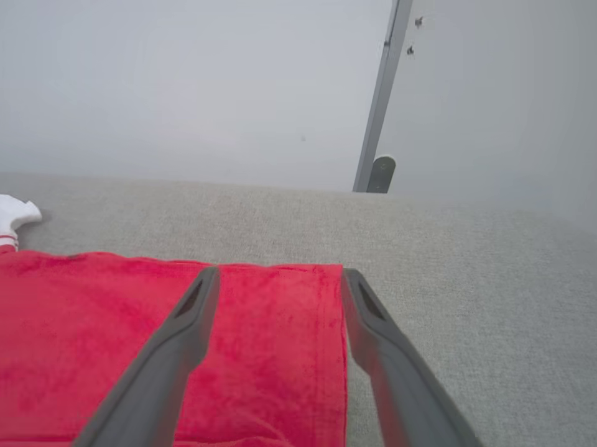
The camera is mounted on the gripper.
<question>Please report the distance between the lens and the shirt at column 126, row 336. Give it in millimetres. A rough figure will do.</question>
<answer>201 mm</answer>
<question>How distant is the spot at pixel column 356, row 307 from the shirt at column 126, row 336? Give it in millimetres. A rough figure will do.</question>
<answer>184 mm</answer>
<question>Could you estimate how far the spot at pixel column 347, row 258 is from the camera? Give it in millimetres. A rough figure will do.</question>
<answer>273 mm</answer>
<question>Between the spot at pixel column 356, row 307 and the spot at pixel column 367, row 179, which is at greater depth?</question>
<answer>the spot at pixel column 367, row 179</answer>
<question>If I'm looking through this camera, how far away is the spot at pixel column 69, row 428? Give it in millimetres. A rough figure will do.</question>
<answer>160 mm</answer>
<question>How far away does the spot at pixel column 436, row 84 sit from the point where this was shot? Give it in millimetres. A rough figure will do.</question>
<answer>527 mm</answer>
<question>Could you estimate how far the spot at pixel column 356, row 117 is from the camera? Give it in millimetres. A rough figure will do.</question>
<answer>498 mm</answer>
